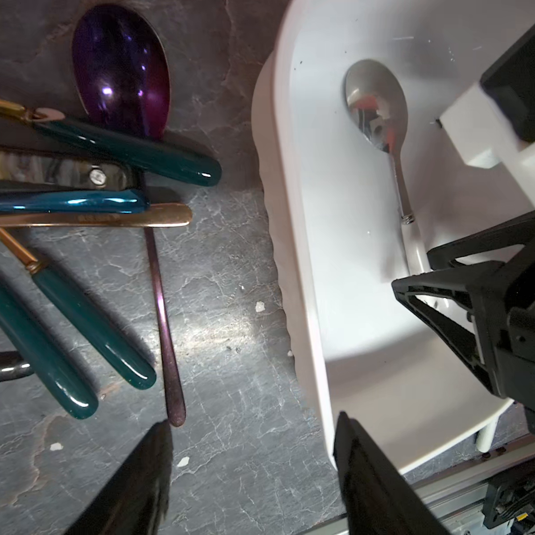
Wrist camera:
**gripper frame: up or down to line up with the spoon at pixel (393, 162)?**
Up.

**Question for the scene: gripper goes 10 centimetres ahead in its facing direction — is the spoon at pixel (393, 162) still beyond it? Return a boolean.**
True

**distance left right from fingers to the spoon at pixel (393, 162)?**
Right by 3.5 inches.

